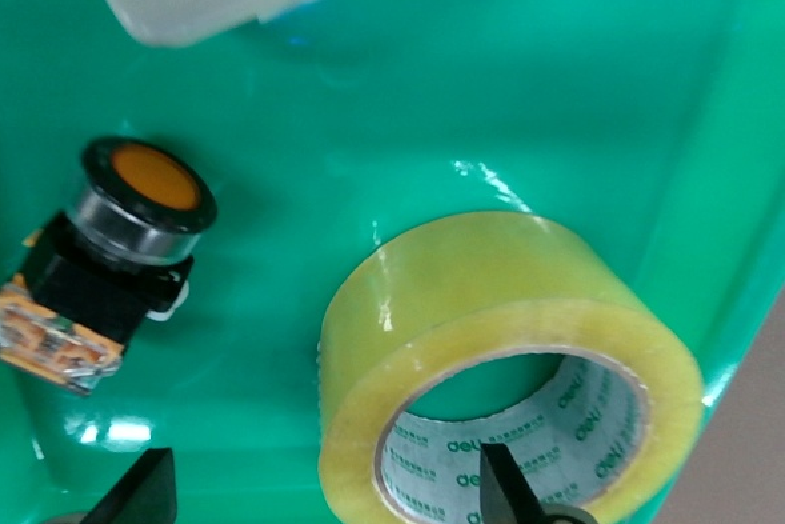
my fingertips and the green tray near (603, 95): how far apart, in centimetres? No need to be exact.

~13 cm.

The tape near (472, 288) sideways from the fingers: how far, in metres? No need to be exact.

Right by 0.04 m.

